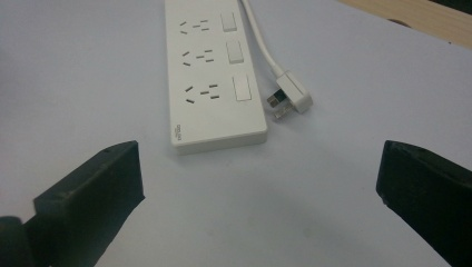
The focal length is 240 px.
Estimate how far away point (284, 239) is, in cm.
19.7
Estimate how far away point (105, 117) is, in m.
0.249
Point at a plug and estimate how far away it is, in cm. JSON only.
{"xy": [292, 91], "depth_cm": 21.7}
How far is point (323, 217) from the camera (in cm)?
20.3
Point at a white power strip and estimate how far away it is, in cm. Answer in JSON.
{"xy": [217, 110], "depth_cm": 22.0}
